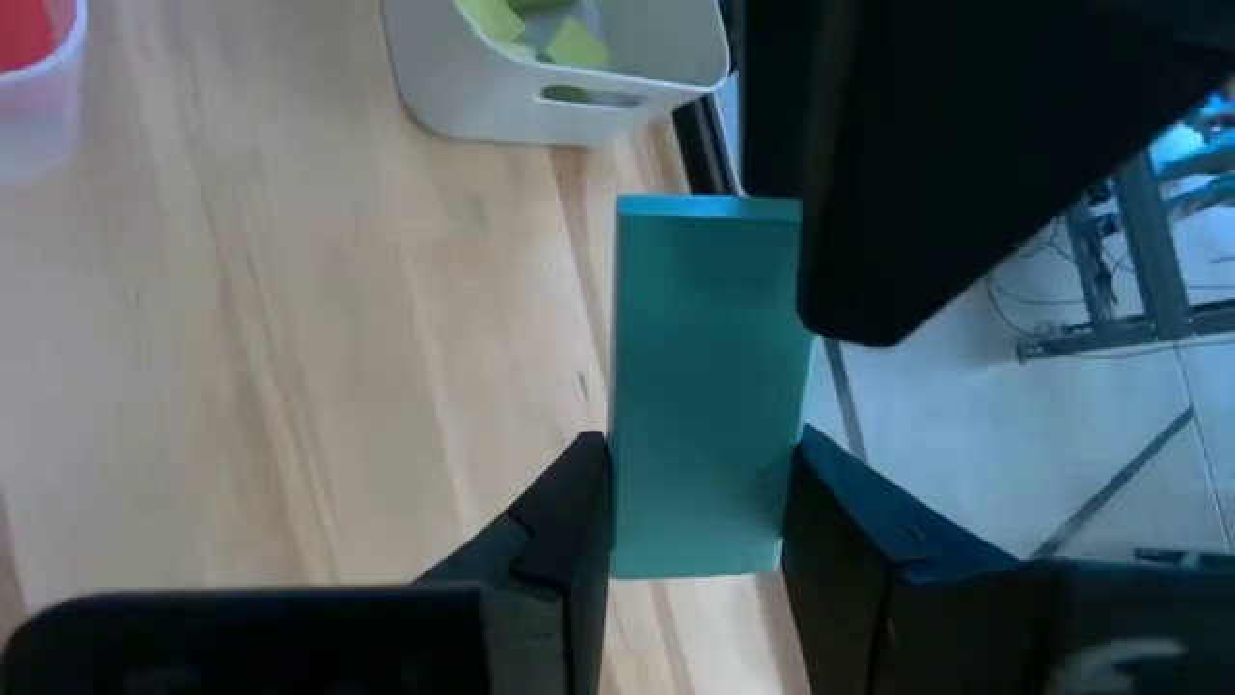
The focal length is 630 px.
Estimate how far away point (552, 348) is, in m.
0.313
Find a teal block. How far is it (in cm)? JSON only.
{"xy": [709, 334], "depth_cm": 8.7}
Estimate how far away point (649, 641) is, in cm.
31.8
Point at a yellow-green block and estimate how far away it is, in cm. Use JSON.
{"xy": [576, 49], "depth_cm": 30.8}
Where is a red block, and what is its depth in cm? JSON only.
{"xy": [27, 45], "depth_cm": 18.7}
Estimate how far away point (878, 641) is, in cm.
6.2
